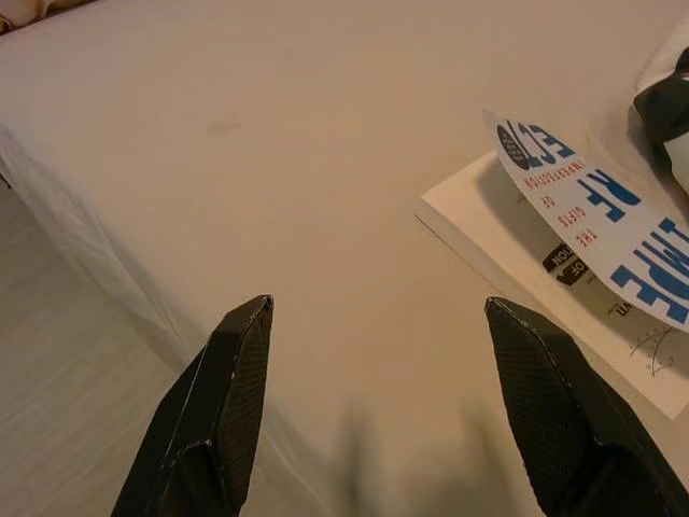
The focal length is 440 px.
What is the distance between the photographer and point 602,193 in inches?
11.36

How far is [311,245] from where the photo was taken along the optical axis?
0.942 feet

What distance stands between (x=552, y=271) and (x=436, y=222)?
2.96 inches

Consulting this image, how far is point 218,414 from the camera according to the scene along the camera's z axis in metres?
0.07

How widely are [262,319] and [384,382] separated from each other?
5.58 inches

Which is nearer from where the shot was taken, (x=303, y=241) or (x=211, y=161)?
(x=303, y=241)

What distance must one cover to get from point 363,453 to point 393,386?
0.04 meters

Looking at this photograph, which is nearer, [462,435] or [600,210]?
[462,435]

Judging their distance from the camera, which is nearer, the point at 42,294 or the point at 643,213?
the point at 643,213

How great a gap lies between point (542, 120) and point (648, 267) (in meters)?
0.17

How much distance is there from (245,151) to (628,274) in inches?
10.98

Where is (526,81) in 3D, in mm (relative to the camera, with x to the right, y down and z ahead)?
(166, -158, 404)

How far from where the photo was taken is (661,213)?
0.30 m

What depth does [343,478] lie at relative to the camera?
21.3cm

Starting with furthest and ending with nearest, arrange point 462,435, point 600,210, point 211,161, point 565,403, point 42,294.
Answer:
point 42,294 → point 211,161 → point 600,210 → point 462,435 → point 565,403

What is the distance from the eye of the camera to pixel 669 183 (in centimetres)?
31.8

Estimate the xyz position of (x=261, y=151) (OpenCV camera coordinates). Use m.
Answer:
(-0.069, -0.083, 0.358)

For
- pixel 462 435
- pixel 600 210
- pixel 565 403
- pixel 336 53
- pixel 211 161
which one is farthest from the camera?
pixel 336 53

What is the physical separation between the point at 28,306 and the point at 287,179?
0.82 meters

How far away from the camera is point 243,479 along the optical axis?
81 millimetres

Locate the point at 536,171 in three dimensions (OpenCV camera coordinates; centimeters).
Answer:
(11.6, -5.0, 26.9)

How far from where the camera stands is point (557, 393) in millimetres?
77

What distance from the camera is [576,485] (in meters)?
0.07
